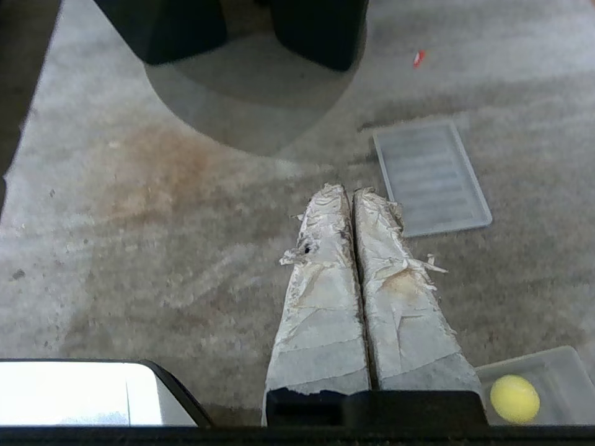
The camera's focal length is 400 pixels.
Query: For my lab report, what is the width of the lid? Tell me briefly.
Result: Looks like 7.3 in.
Query: How far is the lid from me, looking through this camera? Tell me briefly.
Result: I'd estimate 32.5 in.
